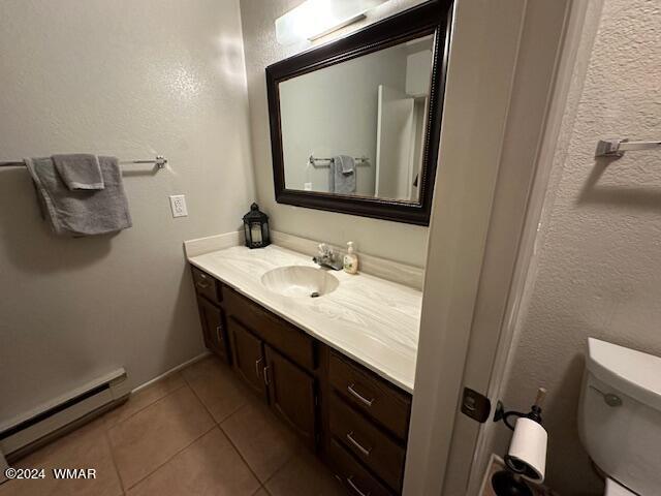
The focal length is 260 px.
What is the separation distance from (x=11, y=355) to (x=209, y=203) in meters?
1.13

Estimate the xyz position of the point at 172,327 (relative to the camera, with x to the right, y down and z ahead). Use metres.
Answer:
(-1.01, 0.51, 1.66)

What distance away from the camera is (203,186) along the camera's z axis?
1588 millimetres

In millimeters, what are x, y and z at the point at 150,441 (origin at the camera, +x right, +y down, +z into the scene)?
(-917, 985, 1318)

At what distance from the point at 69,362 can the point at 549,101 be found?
204cm

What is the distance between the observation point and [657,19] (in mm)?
647

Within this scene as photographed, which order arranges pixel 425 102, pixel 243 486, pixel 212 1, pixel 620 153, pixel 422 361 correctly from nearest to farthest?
pixel 422 361
pixel 620 153
pixel 425 102
pixel 243 486
pixel 212 1

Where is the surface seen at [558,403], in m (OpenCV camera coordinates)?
(0.85, 0.58, 0.96)

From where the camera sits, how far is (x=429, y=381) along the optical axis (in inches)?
20.1

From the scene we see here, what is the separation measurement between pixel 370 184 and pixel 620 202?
811mm

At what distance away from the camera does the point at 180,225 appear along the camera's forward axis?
5.08ft

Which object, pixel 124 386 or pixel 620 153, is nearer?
pixel 620 153

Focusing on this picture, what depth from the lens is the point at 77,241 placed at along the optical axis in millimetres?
1248

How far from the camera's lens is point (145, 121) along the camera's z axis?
1.32 metres

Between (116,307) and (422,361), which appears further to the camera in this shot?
(116,307)

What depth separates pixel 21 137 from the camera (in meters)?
1.05

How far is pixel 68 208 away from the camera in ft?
3.70

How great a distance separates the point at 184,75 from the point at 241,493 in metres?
2.04

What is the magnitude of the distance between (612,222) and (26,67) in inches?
85.0

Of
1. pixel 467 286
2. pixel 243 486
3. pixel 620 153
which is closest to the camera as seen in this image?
pixel 467 286

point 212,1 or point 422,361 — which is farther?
point 212,1

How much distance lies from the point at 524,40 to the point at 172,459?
1.84m

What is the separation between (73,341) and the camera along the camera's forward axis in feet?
4.33
